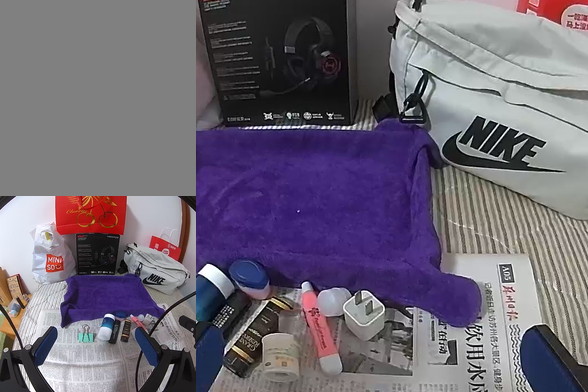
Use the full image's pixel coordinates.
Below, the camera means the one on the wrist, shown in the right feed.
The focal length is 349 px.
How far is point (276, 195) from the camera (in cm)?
39.0
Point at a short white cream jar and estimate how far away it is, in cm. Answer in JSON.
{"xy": [281, 355], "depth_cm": 23.5}
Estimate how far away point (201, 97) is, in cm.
46.1
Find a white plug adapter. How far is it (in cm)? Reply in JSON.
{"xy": [364, 313], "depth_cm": 26.2}
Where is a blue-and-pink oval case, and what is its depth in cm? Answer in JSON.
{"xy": [249, 279], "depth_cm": 27.7}
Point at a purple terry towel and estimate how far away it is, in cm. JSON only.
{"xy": [286, 203], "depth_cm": 38.0}
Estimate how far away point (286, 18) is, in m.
0.383
